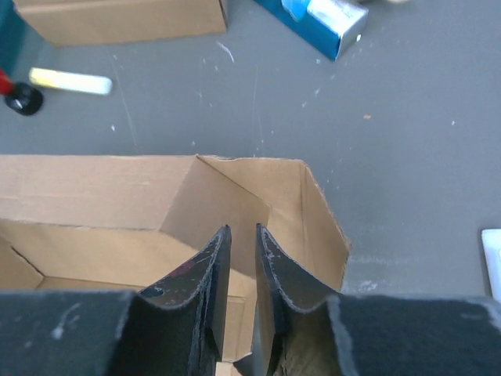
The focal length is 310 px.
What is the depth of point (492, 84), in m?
0.349
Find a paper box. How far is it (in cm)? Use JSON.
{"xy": [66, 23], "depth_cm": 39.6}
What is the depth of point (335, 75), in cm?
37.6
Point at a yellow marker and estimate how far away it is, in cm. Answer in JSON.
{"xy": [99, 85], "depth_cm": 40.3}
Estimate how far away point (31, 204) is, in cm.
17.7
